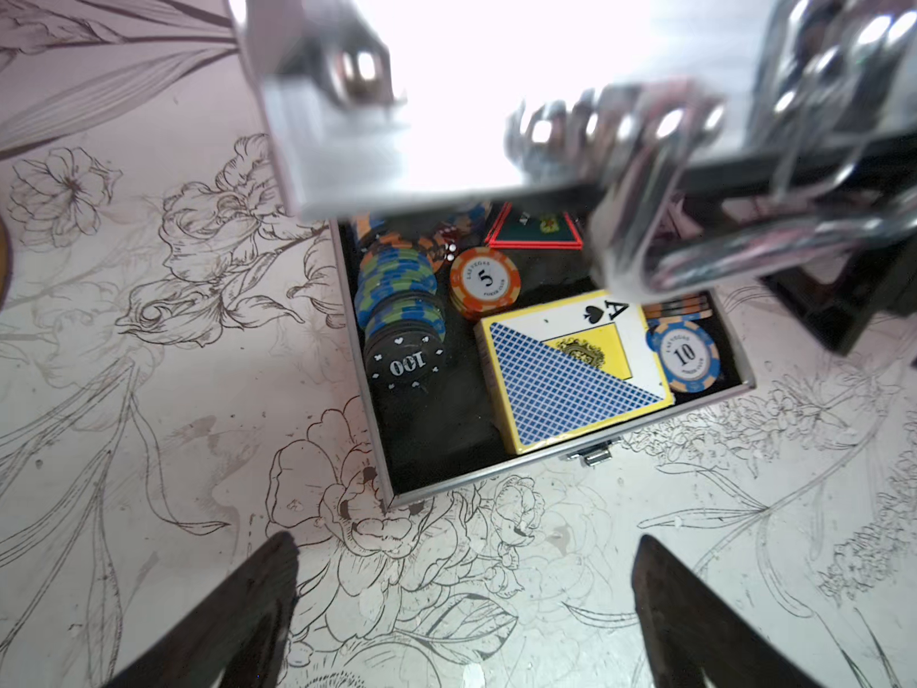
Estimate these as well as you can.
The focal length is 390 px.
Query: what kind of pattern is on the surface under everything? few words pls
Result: Line-drawn flowers and leaves
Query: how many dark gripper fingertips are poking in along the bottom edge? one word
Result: Two
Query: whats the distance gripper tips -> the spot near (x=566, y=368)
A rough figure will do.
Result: Approx. 5 in
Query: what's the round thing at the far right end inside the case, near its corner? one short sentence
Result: It's a blue and white poker chip marked 10.
